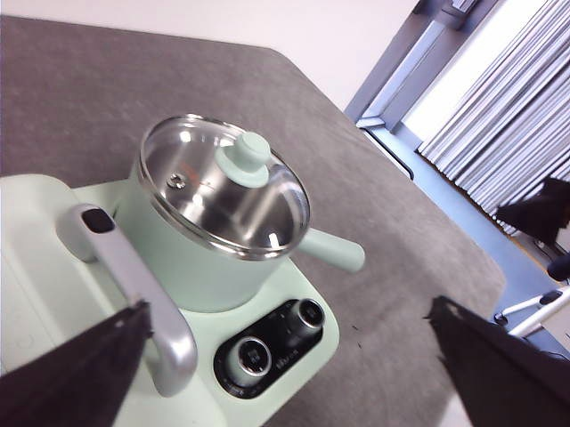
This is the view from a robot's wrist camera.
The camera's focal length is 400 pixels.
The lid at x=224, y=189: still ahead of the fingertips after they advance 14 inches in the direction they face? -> No
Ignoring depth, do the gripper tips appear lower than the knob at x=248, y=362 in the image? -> No
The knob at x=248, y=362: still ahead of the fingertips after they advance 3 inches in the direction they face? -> Yes
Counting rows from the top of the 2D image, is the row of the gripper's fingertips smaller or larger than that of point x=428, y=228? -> Larger
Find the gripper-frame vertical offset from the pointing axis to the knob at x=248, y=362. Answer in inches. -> 5.9 down
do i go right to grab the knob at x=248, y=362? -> No
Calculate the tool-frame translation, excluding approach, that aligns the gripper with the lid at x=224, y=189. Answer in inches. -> 2.2 left, 1.0 down
